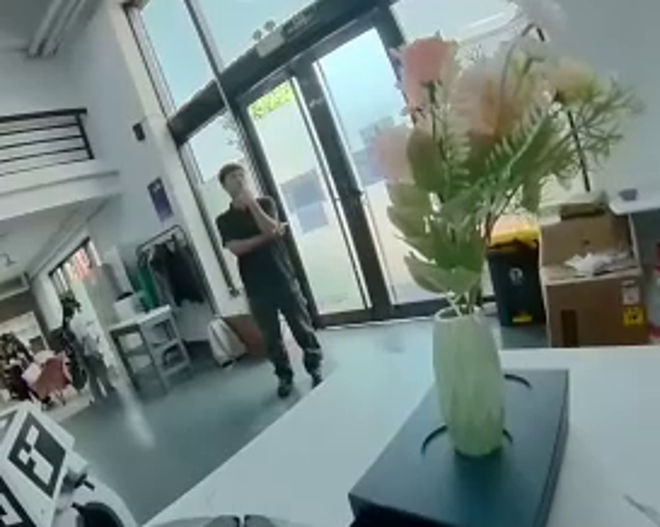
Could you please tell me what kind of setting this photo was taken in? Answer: It was taken indoors, in a bright, high-ceilinged room with large glass doors.
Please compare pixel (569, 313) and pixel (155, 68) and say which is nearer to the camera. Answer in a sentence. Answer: Between pixel (569, 313) and pixel (155, 68), the one that comes first in depth is pixel (569, 313).
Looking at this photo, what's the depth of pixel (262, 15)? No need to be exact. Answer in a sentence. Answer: From the viewpoint of this photo, pixel (262, 15) is 3.2 metres away.
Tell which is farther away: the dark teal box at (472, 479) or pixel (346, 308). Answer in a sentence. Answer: Given the dark teal box at (472, 479) and pixel (346, 308), the farther one from the lens is pixel (346, 308).
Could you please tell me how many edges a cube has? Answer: A cube has 12 edges.
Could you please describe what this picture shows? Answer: A tilted view shows a pale green vase of flowers on a dark box on a white table, with a person standing near glass doors in the background.
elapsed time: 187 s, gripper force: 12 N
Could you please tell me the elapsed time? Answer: 187 seconds.
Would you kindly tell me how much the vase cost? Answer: I can't tell its price from the photo.
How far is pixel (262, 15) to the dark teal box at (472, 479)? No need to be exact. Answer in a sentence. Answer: Measured point to point, pixel (262, 15) and the dark teal box at (472, 479) are 3.9 metres apart.
